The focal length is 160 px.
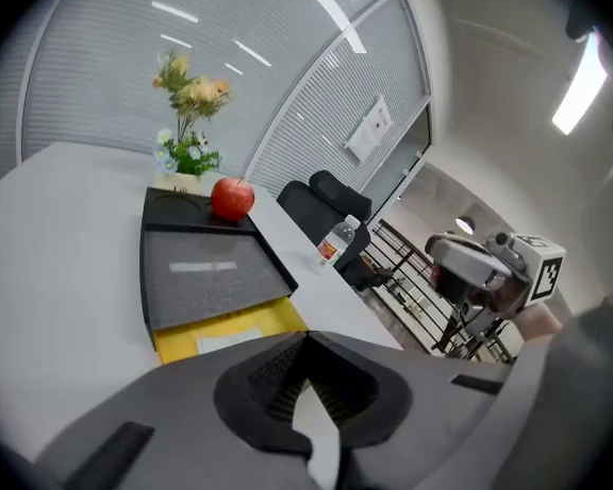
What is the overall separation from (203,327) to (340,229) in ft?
1.22

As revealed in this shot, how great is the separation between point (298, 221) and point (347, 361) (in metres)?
0.77

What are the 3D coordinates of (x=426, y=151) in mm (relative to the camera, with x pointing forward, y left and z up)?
(1852, -1745, 1390)

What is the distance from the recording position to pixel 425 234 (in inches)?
134.30

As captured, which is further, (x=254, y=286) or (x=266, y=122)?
(x=266, y=122)

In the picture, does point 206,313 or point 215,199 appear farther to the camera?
point 215,199

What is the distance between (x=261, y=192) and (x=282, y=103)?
1.511 feet

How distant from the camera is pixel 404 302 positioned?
2.67m

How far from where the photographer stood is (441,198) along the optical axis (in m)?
2.87

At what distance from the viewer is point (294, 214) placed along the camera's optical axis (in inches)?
32.22

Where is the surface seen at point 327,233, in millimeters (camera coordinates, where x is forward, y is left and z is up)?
(781, -102, 58)

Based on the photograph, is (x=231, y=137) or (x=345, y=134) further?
(x=345, y=134)

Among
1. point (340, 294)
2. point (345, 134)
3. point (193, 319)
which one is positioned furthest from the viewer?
point (345, 134)

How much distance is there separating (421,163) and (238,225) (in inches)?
106.80

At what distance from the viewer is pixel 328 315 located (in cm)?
34.9

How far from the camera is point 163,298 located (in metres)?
0.13

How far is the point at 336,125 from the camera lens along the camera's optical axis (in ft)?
2.95

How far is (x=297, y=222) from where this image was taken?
0.81 metres

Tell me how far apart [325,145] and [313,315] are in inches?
40.81

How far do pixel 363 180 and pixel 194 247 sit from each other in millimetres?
1577

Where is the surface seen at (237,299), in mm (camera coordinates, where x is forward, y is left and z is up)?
(189, 87, -69)

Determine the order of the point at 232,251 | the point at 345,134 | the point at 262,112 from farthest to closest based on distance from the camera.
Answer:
1. the point at 345,134
2. the point at 262,112
3. the point at 232,251

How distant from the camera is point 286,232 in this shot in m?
0.58
